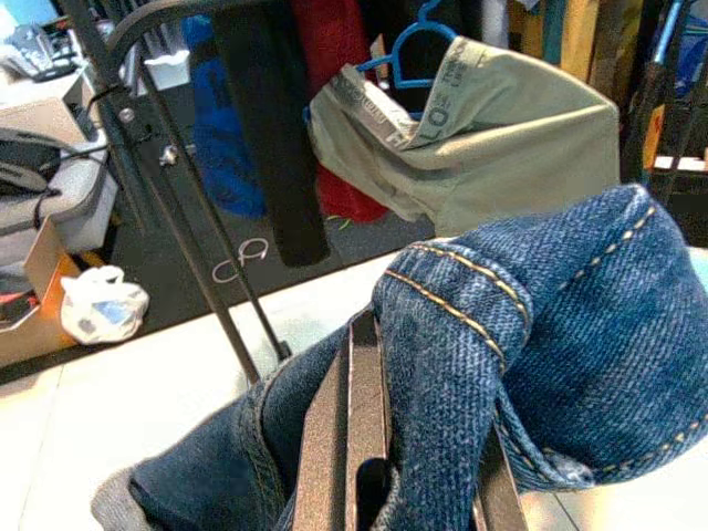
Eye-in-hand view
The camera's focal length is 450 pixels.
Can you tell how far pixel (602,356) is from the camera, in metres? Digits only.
0.088

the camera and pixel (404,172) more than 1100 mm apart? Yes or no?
no

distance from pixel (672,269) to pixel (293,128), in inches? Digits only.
17.7

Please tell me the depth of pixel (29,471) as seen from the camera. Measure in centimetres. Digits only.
94.1

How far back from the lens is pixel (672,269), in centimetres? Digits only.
8.7

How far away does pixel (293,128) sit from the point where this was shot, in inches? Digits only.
19.3

